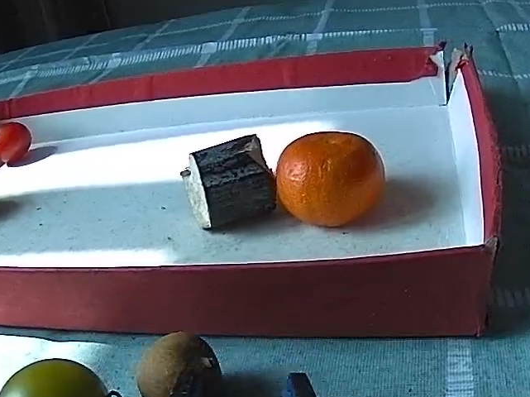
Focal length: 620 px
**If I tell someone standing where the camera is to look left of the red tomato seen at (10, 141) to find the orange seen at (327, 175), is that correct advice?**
no

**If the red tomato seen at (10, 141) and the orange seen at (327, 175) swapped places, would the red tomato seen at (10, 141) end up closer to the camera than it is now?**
yes

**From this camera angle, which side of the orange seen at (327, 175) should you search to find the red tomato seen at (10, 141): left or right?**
left

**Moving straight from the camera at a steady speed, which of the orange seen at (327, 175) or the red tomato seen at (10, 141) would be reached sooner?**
the orange

